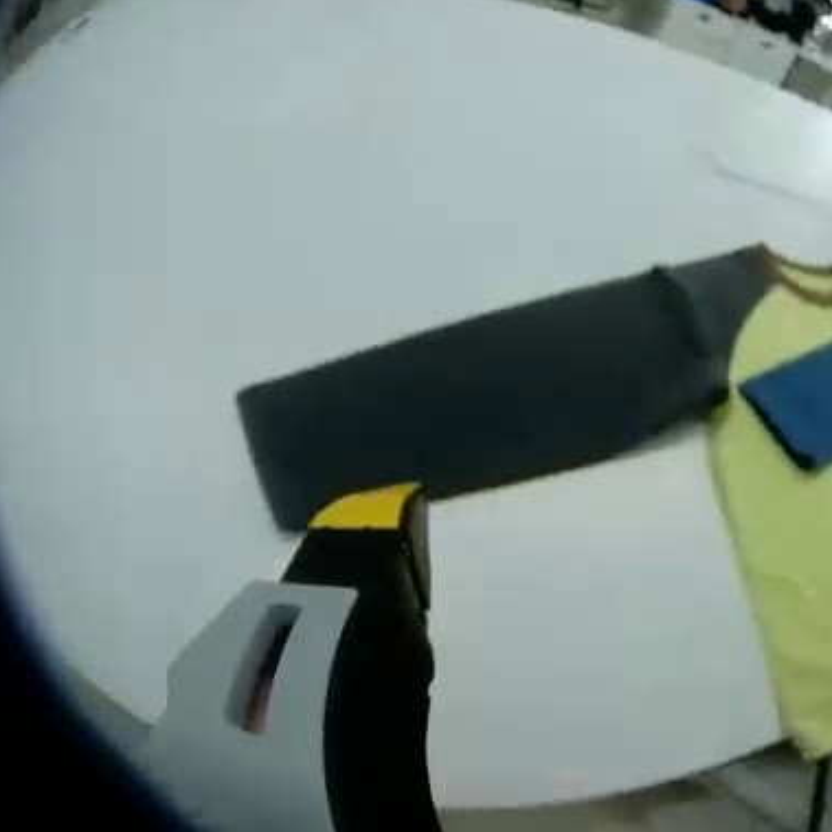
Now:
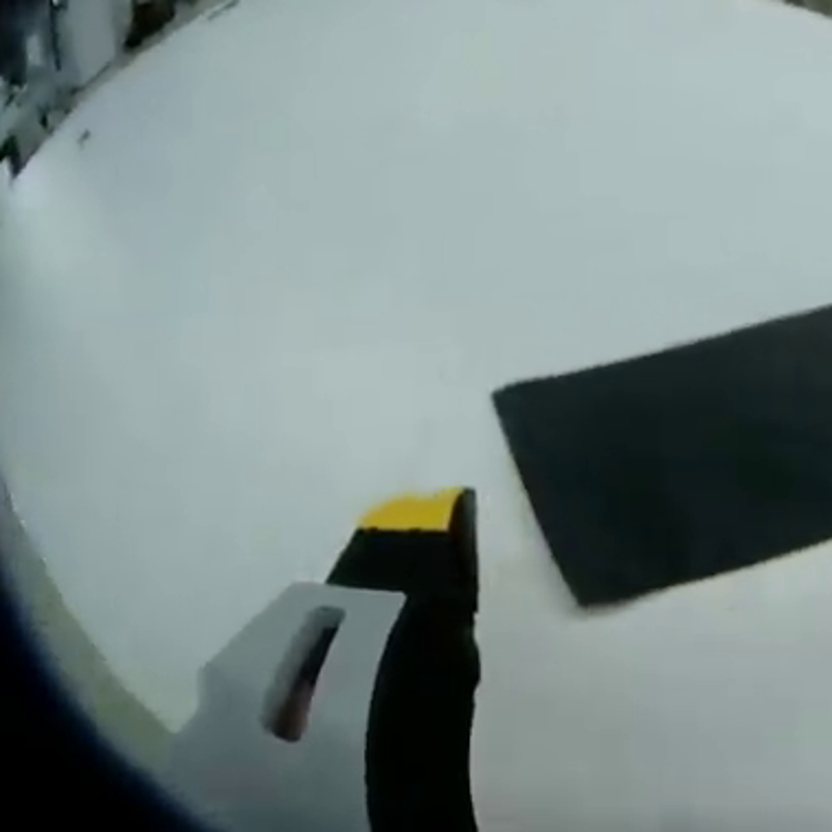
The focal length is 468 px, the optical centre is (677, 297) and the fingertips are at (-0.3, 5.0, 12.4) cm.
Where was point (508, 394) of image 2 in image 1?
[249, 393]
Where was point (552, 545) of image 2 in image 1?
[276, 517]
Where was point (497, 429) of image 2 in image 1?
[238, 423]
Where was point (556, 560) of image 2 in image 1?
[278, 528]
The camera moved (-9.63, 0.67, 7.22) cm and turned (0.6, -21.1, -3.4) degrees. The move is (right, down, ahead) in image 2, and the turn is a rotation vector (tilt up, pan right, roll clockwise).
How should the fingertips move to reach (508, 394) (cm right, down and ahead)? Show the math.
Match in image 1: (249, 393)
Lens distortion: too large to triangulate
Estimated depth ≈ 16.7 cm
Right of the camera ≈ -6.4 cm
Down from the camera ≈ 3.7 cm
From the fingertips = (right, down, depth) − fingertips = (-6.4, 3.7, 16.7) − (-0.3, 5.0, 12.4) = (-6.1, -1.3, 4.3) cm
Would closing now pinch that exact spot? no
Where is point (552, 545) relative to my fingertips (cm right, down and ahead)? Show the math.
Match in image 1: (276, 517)
Lens distortion: too large to triangulate
Estimated depth ≈ 13.3 cm
Right of the camera ≈ -4.1 cm
Down from the camera ≈ 8.1 cm
From the fingertips = (right, down, depth) − fingertips = (-4.1, 8.1, 13.3) − (-0.3, 5.0, 12.4) = (-3.8, 3.1, 0.9) cm
Would closing now pinch that exact spot? no
